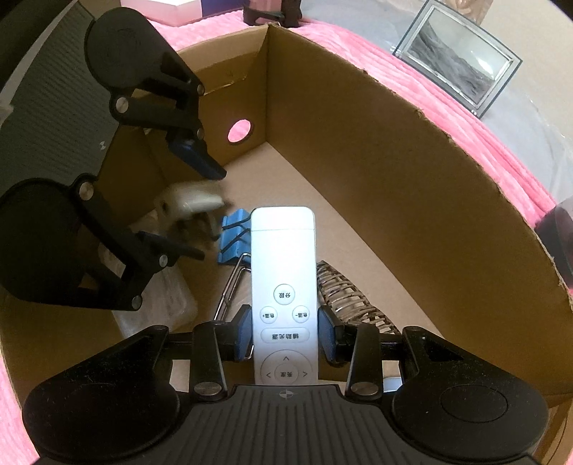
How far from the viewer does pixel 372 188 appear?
167 millimetres

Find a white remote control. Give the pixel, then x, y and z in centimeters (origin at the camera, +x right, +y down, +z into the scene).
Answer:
(283, 272), at (-0.1, 1.3, 14.3)

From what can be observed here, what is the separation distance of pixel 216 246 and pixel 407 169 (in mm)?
149

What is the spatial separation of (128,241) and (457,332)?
0.725 ft

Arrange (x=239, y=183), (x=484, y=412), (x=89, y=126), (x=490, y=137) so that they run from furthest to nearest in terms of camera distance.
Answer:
1. (x=490, y=137)
2. (x=239, y=183)
3. (x=89, y=126)
4. (x=484, y=412)

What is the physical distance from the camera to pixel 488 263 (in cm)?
11.3

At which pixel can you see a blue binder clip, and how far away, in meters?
(233, 238), 0.201 meters

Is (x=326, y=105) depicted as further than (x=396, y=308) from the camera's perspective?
No

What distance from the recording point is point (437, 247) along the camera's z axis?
145 mm

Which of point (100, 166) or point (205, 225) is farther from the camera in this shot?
point (205, 225)

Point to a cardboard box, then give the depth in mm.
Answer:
(394, 200), 156 mm

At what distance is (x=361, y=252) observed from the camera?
0.21 meters

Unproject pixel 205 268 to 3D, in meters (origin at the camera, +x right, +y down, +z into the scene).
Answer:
(-0.062, 0.016, 0.201)

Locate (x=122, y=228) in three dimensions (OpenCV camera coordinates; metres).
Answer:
(-0.072, -0.008, 0.102)

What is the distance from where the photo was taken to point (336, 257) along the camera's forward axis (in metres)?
0.21

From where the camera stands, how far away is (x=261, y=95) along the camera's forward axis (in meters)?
0.20

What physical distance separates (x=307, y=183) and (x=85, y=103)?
0.628 ft

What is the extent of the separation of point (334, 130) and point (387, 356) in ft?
0.46

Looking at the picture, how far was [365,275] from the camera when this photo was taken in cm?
20.6

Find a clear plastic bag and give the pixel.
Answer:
(161, 304)

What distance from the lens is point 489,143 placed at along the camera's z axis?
30.8cm

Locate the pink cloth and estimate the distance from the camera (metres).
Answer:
(466, 118), 0.323 metres
